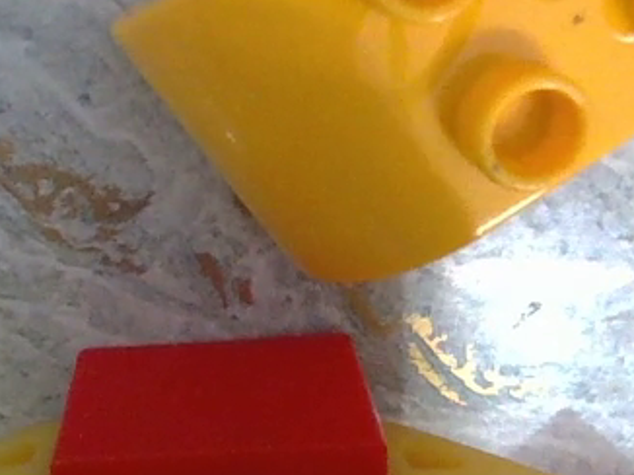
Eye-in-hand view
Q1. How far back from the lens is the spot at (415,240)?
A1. 0.07 m

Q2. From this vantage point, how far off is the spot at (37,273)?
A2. 0.08 m

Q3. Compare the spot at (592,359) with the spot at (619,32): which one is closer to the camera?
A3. the spot at (619,32)

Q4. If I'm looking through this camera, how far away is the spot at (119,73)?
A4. 0.07 m

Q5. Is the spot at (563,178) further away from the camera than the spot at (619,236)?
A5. no

